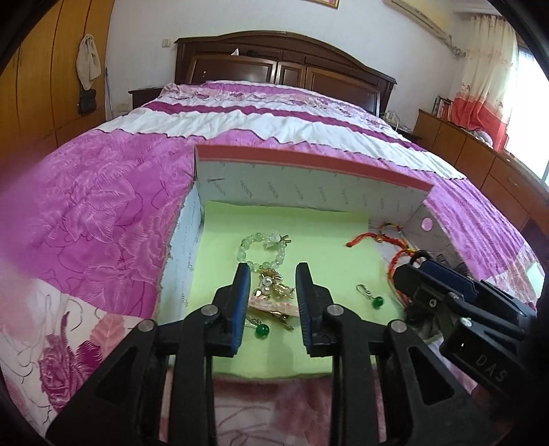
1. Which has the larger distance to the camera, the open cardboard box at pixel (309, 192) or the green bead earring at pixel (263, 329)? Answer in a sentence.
Given the open cardboard box at pixel (309, 192) and the green bead earring at pixel (263, 329), the farther one from the lens is the open cardboard box.
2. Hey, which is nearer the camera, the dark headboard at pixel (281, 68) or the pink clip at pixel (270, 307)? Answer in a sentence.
The dark headboard at pixel (281, 68) and the pink clip at pixel (270, 307) differ in depth, and the closer of them is the pink clip.
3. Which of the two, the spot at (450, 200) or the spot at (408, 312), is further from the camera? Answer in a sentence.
Of the spot at (450, 200) and the spot at (408, 312), the one sitting further away is the spot at (450, 200).
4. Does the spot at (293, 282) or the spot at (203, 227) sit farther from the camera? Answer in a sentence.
Comparing how far the spot at (293, 282) and the spot at (203, 227) are from the camera, the farther is the spot at (203, 227).
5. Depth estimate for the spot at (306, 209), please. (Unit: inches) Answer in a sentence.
The distance from the camera to the spot at (306, 209) is 8.9 inches.
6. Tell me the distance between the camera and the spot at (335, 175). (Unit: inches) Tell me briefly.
The spot at (335, 175) sits 7.7 inches from the camera.
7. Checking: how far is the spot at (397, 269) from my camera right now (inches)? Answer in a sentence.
The spot at (397, 269) lies at roughly 6.7 inches from the camera.
